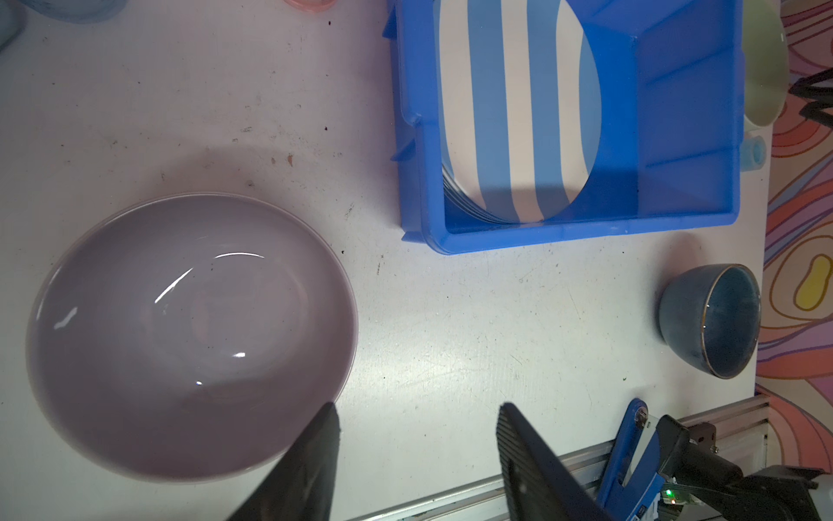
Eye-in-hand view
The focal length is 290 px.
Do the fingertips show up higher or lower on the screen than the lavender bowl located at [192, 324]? lower
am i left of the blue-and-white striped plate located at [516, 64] yes
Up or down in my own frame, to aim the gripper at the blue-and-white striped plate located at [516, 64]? up
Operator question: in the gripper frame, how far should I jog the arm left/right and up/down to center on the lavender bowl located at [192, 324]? left 16.5 cm, down 5.1 cm
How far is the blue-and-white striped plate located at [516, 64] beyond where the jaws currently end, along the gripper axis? 23.6 cm
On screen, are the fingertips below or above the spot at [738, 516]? above
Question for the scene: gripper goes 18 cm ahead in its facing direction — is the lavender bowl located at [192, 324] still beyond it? no
